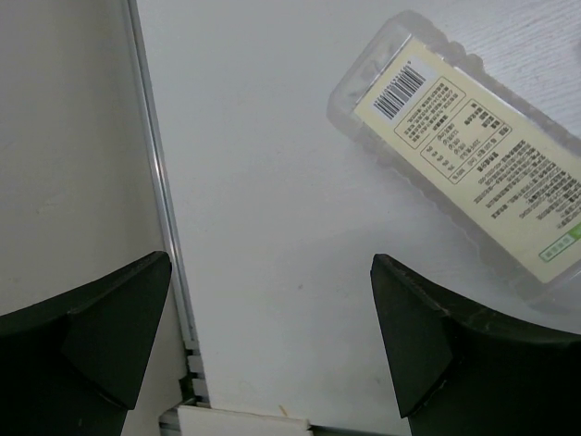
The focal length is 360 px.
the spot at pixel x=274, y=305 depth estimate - 361 mm
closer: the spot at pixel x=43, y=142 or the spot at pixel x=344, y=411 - the spot at pixel x=344, y=411
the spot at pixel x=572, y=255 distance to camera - 171 mm
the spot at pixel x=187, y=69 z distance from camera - 404 mm
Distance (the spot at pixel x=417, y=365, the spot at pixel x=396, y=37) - 182 mm
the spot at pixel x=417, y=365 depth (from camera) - 98 mm
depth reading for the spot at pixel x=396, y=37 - 208 mm
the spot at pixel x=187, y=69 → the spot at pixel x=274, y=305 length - 275 mm
